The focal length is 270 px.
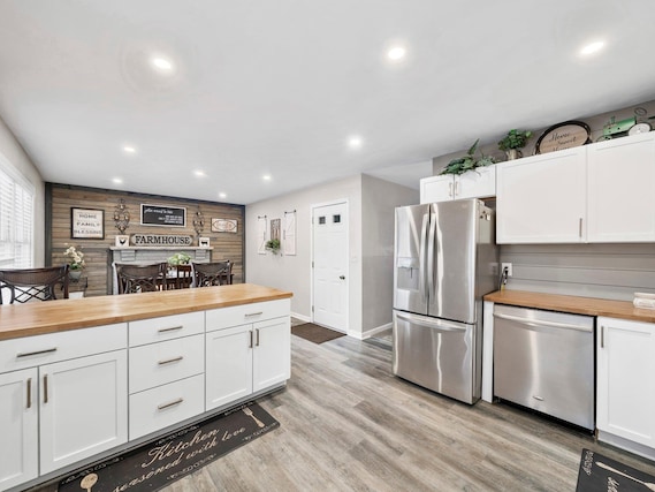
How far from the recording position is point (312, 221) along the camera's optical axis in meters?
4.99

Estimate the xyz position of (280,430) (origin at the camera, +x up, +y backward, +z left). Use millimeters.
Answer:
(-1397, -2060, 360)

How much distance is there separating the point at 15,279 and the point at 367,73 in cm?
314

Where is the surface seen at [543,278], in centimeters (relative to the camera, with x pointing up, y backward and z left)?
(-31, -265, -211)

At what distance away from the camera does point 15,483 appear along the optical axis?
1.42 m

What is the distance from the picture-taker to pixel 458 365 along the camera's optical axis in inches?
97.1

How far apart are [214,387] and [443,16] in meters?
2.80

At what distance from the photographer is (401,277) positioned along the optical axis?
2950 millimetres

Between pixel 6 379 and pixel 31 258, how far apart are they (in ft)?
12.2

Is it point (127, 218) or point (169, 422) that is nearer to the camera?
point (169, 422)

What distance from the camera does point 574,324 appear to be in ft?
6.67

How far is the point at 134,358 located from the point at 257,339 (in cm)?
88

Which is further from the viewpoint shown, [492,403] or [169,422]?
[492,403]

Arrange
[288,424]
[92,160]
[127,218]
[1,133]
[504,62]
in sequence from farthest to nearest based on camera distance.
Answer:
[127,218], [92,160], [1,133], [288,424], [504,62]

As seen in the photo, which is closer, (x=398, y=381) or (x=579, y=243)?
(x=579, y=243)

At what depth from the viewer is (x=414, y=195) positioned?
5344mm

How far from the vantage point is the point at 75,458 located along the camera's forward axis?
5.18 ft

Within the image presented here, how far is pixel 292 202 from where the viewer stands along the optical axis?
551 centimetres

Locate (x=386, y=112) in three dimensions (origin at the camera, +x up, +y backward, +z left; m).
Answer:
(1.16, -2.35, -0.51)

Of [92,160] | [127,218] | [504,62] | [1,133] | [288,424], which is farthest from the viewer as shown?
[127,218]

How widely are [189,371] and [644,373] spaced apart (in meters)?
3.10

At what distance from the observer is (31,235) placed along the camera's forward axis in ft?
12.9

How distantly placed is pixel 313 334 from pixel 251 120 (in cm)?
320
